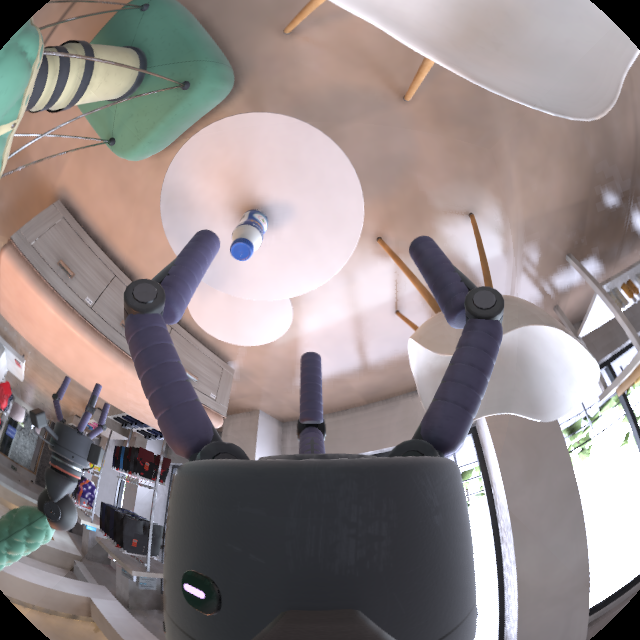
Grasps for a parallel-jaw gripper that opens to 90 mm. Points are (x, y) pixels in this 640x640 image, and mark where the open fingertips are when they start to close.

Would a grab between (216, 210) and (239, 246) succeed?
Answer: No

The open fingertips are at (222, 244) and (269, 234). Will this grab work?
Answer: Yes

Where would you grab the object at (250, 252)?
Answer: [[217, 237], [274, 239]]

